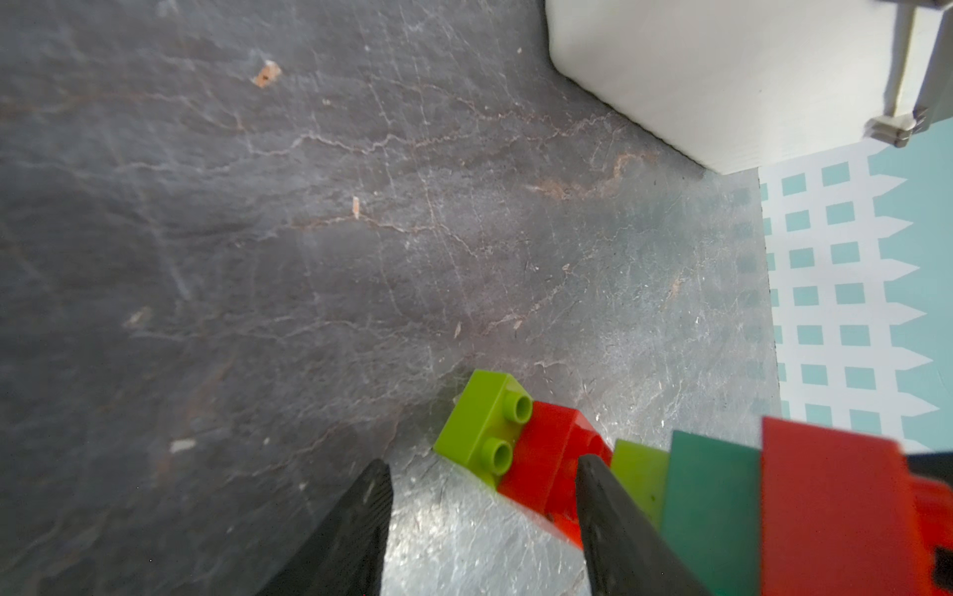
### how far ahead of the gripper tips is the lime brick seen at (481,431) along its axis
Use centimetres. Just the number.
1.4

